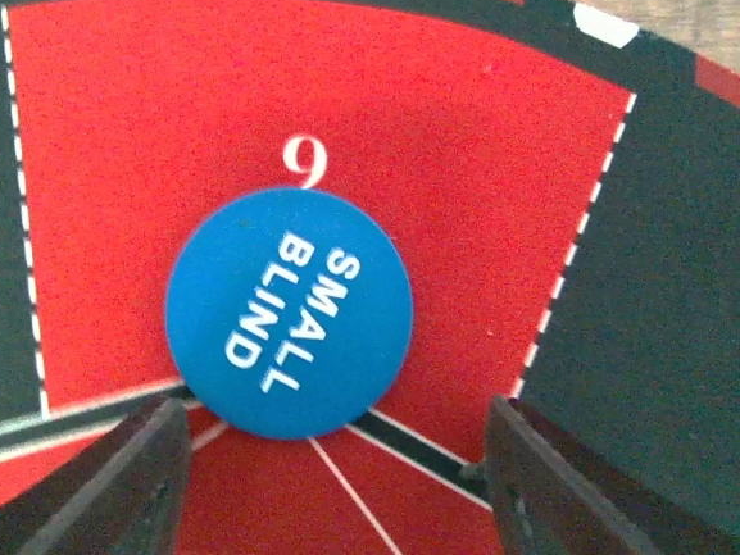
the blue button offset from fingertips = 0.9 cm left, 1.8 cm up, 1.1 cm forward
